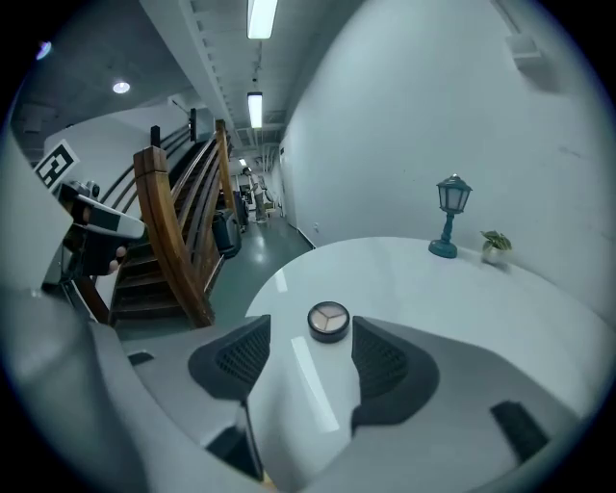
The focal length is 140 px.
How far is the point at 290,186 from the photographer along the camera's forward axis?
3007 mm

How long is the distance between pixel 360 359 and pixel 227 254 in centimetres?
239.7

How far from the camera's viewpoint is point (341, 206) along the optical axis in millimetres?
1153

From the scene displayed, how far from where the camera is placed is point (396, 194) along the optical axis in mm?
612

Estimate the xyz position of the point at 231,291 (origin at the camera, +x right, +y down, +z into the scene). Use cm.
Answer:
(-85.7, 48.1, 139.1)

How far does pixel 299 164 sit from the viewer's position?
2.090 m

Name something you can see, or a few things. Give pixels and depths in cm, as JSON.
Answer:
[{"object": "white rounded table", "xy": [434, 280], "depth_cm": 21.7}]

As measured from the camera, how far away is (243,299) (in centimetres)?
127.4

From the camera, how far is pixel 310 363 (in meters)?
0.124

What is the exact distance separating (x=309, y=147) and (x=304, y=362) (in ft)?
6.363

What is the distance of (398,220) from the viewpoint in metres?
0.630

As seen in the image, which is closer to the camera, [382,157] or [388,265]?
[388,265]

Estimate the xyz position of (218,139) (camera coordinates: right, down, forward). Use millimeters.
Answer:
(-1709, -1937, 2008)

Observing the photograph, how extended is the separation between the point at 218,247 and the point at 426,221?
2417mm

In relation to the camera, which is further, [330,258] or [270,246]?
[270,246]

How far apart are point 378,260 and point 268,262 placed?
182.4cm

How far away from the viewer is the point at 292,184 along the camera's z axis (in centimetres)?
283.6

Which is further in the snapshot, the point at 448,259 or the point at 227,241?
the point at 227,241
